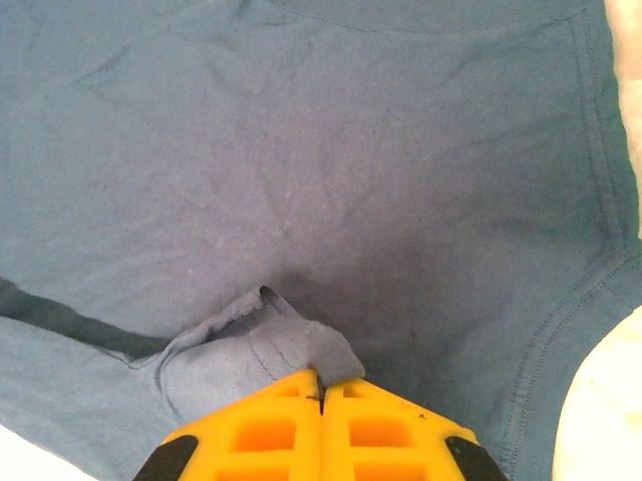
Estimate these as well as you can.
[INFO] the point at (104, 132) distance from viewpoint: 0.311 m
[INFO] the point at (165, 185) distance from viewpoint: 0.287 m
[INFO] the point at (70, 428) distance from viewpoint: 0.272 m
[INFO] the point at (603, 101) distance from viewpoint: 0.211 m
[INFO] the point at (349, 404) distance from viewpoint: 0.075 m
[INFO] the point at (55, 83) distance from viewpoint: 0.334 m
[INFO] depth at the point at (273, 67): 0.273 m
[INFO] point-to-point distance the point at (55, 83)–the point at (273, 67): 0.203 m
